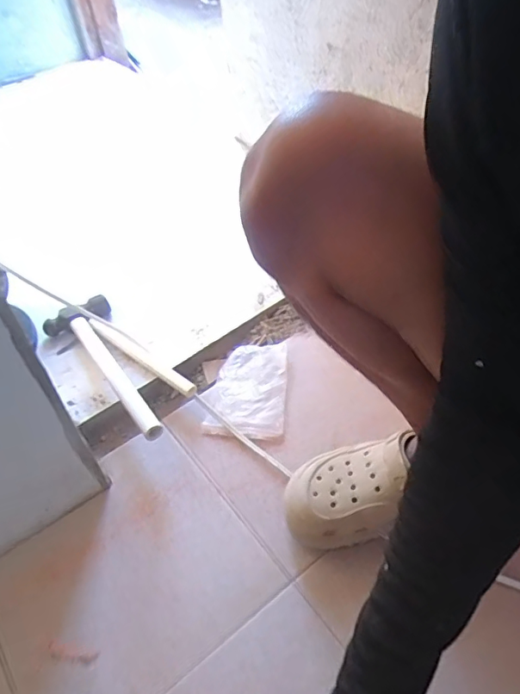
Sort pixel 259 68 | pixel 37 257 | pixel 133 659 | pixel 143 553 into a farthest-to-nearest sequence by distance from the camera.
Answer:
pixel 37 257, pixel 259 68, pixel 143 553, pixel 133 659

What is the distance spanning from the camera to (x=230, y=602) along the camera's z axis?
572mm

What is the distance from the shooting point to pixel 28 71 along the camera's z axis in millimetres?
1209

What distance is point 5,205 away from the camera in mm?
1298

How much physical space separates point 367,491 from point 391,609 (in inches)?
8.35

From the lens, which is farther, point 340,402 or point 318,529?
point 340,402

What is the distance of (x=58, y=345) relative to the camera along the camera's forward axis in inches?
30.75

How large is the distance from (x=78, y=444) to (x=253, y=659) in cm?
30.1

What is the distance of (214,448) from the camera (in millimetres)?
694

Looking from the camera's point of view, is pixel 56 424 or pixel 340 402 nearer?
pixel 56 424

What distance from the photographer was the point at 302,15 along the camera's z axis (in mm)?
793

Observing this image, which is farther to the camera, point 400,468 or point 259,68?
point 259,68

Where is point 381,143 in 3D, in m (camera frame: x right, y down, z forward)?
(0.077, -0.129, 0.325)

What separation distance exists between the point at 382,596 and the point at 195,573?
0.965ft

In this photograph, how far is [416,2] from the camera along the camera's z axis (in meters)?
0.660

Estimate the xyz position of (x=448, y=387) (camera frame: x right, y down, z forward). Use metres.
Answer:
(0.133, 0.029, 0.362)

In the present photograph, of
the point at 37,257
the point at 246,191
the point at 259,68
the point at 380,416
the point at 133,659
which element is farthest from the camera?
the point at 37,257

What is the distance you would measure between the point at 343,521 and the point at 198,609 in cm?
18.9

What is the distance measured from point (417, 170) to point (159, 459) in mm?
509

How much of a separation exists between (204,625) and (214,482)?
0.166 metres

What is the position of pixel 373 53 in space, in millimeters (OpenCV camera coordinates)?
(164, -426, 746)

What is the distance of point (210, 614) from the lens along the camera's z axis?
56.6 cm

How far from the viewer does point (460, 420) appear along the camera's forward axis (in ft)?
1.188
